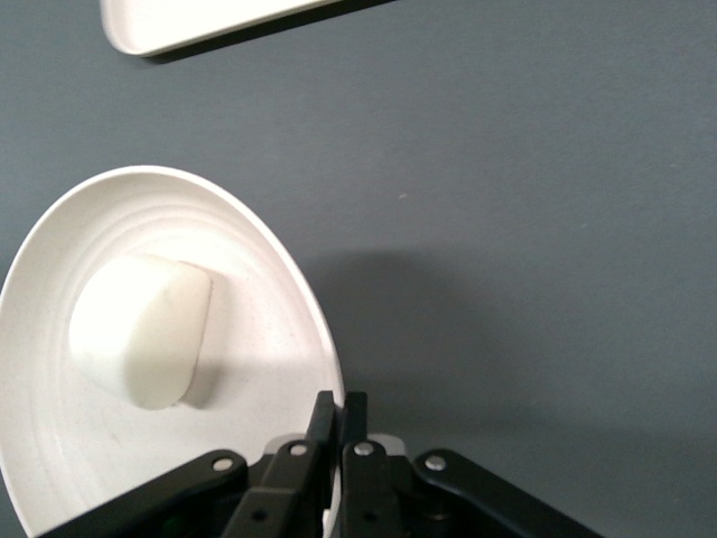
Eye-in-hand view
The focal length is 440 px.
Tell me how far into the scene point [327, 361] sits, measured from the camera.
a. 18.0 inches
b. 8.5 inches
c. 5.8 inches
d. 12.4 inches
c.
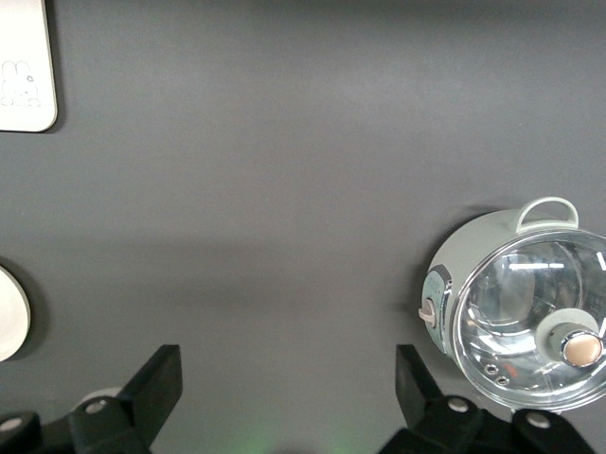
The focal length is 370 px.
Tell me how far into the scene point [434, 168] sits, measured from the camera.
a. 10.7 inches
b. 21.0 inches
b.
